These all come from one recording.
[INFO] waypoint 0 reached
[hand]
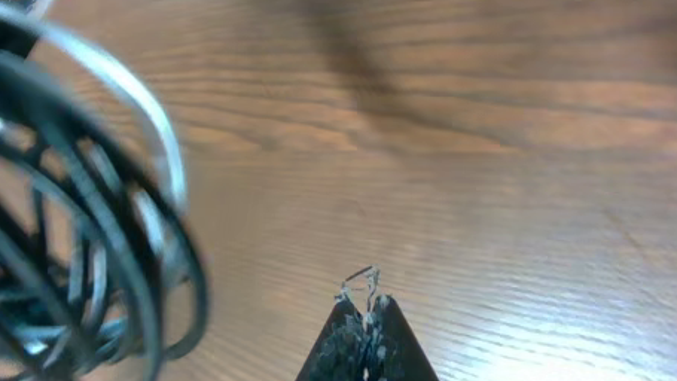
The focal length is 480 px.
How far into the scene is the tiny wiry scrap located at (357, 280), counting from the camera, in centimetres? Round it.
29 centimeters
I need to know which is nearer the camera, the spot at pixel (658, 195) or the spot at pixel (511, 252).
the spot at pixel (658, 195)
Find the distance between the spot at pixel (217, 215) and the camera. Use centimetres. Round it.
38 centimeters
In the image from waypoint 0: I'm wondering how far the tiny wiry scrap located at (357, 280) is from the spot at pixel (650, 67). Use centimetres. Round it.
19 centimeters
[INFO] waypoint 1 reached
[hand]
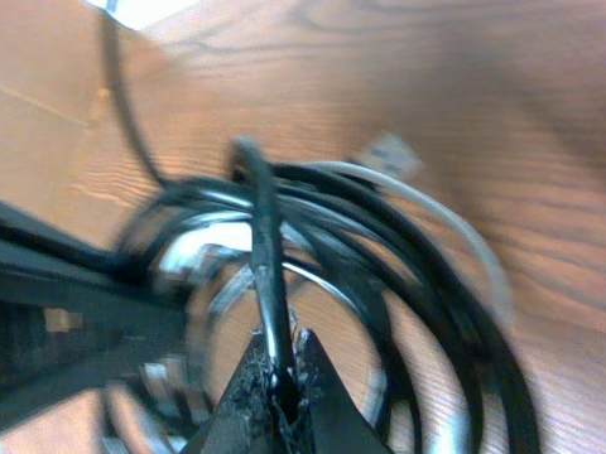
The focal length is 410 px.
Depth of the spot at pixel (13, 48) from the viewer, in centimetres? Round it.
67 centimeters
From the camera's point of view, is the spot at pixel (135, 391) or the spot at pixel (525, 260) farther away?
the spot at pixel (525, 260)
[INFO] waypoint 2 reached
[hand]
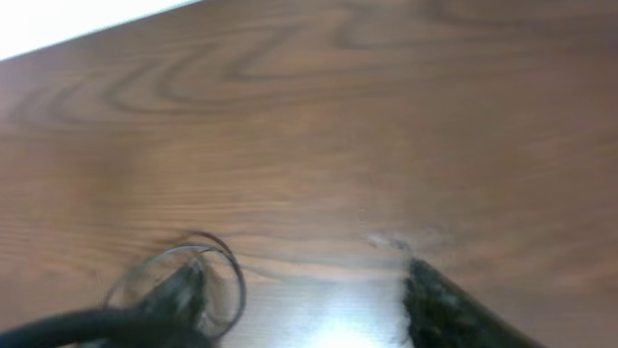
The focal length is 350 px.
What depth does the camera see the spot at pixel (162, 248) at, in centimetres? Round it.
43 centimeters
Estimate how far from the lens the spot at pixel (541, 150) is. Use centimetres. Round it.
31 centimeters
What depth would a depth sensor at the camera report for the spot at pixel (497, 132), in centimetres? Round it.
32 centimeters
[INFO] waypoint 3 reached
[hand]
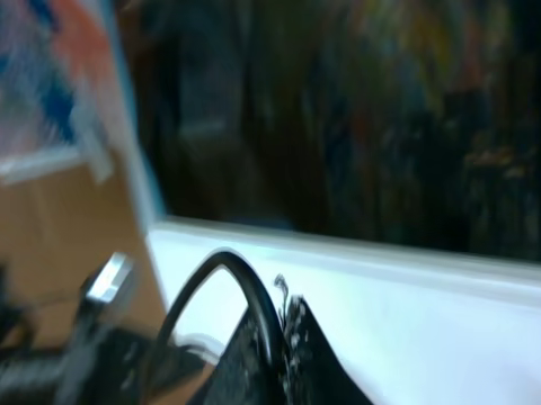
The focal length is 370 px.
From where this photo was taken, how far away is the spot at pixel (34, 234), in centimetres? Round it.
84 centimeters
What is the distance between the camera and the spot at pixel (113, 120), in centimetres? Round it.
97 centimeters
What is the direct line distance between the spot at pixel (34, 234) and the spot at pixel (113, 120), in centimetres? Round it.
34 centimeters
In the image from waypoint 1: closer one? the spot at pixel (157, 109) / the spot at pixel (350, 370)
the spot at pixel (350, 370)
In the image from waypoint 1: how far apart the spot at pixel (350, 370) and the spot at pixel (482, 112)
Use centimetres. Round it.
20 centimeters
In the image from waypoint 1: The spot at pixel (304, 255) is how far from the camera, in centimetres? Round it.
12 centimeters
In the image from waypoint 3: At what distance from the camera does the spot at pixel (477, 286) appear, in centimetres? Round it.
45 centimeters
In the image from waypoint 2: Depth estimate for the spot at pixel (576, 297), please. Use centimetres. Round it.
30 centimeters
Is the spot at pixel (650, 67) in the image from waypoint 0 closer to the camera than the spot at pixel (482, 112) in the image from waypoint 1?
yes
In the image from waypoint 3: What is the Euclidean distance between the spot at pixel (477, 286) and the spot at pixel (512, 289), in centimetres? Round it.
4 centimeters
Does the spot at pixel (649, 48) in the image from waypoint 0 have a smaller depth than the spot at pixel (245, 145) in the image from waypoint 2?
yes
